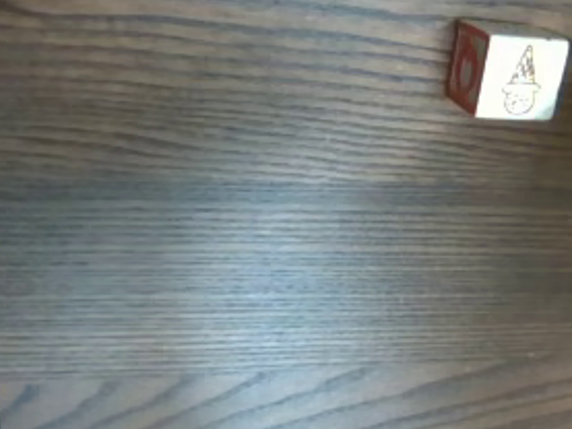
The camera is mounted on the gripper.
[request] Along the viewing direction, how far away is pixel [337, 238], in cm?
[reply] Depth: 27.5 cm.
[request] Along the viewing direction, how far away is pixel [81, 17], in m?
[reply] About 0.224 m from the camera.
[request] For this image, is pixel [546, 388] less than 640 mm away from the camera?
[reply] Yes
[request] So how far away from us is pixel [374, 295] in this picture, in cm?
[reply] Looks like 29.1 cm.
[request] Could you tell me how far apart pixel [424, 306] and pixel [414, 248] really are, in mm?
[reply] It comes to 31 mm.
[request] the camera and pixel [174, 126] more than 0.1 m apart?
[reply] Yes
